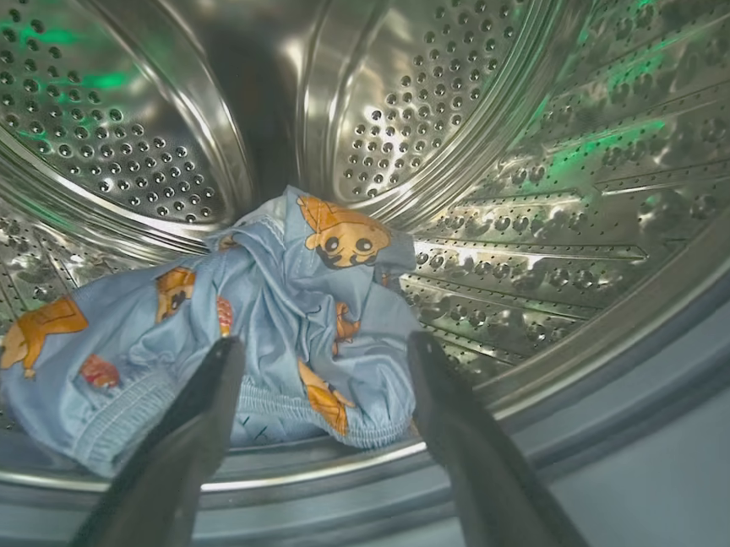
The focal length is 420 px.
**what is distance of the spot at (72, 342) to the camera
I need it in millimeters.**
Approx. 158 mm

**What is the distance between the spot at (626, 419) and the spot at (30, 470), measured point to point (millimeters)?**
Approx. 208 mm

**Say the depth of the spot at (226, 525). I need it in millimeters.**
Approx. 157 mm

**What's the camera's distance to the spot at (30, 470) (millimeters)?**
Approx. 134 mm

